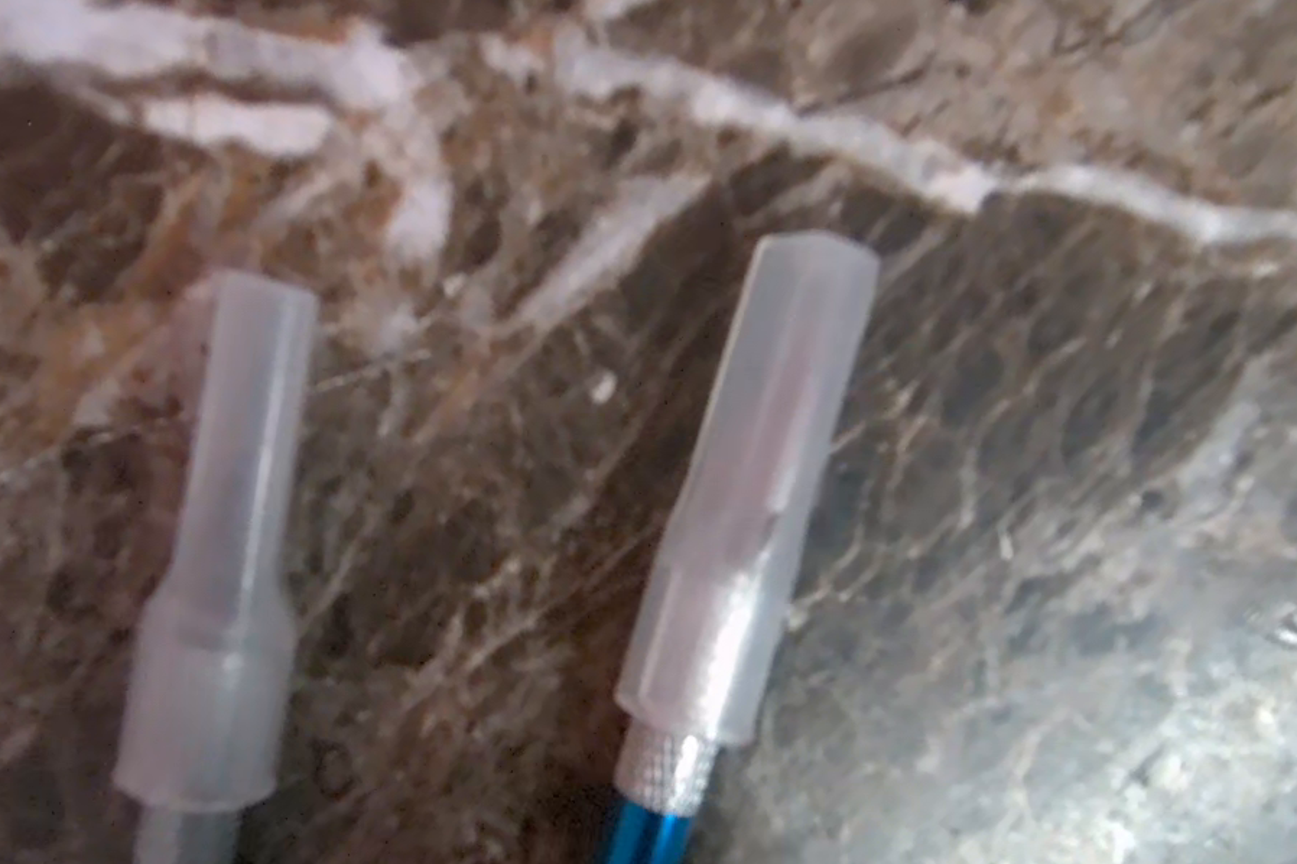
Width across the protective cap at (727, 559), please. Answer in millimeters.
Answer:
12 millimetres or so.
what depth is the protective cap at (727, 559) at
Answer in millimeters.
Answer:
Depth: 86 millimetres.
